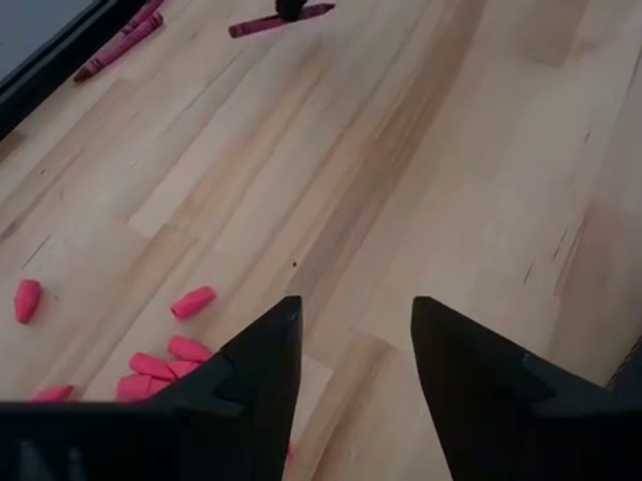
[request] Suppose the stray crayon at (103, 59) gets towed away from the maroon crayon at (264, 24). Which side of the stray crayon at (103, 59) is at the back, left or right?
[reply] Right.
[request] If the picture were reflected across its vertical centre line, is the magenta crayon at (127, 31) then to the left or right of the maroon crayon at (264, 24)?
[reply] Right.
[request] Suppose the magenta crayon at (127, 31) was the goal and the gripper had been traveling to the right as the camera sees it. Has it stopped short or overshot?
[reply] Overshot.
